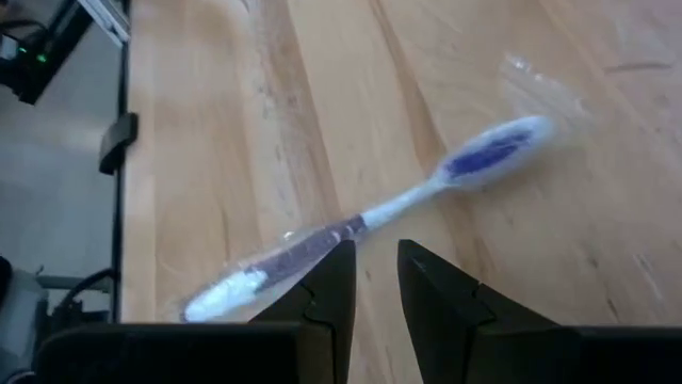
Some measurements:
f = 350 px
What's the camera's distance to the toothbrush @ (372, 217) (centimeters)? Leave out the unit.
13.0

